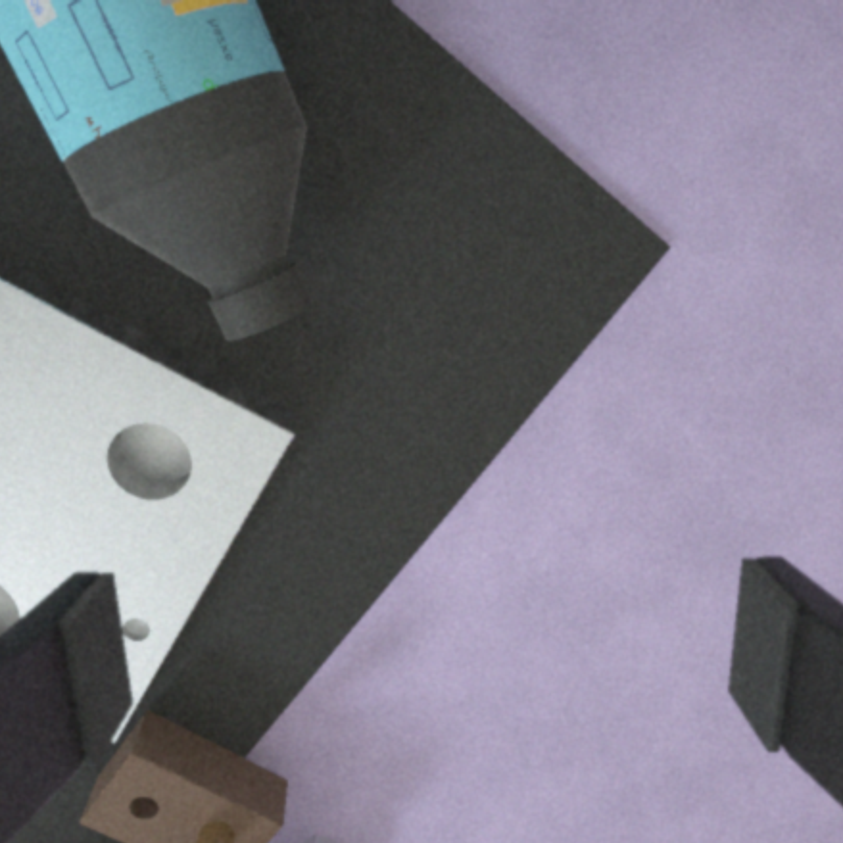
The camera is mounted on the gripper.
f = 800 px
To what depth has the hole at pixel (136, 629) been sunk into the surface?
about 0.4 centimetres
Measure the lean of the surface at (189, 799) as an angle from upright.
about 90 deg
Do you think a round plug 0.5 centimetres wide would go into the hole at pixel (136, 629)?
yep
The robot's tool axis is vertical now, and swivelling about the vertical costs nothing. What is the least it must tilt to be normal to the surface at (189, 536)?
about 0 deg
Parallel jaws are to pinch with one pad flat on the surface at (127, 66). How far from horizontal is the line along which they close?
about 90 deg
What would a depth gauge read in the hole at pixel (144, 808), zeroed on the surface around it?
about 0.9 centimetres
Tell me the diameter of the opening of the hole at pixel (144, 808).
about 1.2 centimetres
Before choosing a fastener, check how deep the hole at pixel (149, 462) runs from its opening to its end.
about 1.8 centimetres
